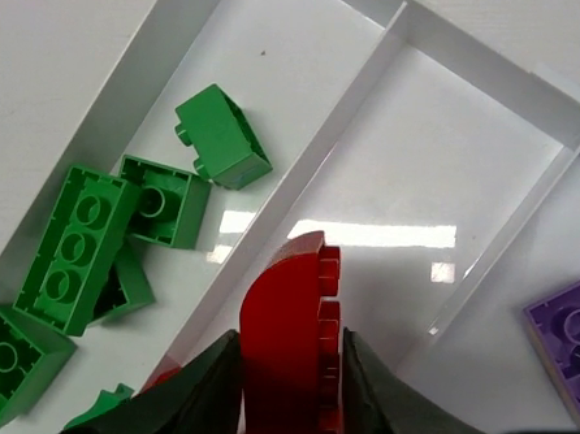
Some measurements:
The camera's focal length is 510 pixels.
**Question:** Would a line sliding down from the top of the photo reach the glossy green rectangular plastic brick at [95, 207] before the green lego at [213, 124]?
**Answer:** No.

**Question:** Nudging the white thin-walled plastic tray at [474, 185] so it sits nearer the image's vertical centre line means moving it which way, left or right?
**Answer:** Left.

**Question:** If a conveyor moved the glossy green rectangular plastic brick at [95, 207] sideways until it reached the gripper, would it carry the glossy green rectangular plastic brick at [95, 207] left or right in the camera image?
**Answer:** Right.

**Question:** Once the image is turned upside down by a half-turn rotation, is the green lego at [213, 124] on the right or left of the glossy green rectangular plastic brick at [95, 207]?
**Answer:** Left.

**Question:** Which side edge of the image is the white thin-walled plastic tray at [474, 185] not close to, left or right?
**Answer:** Left.

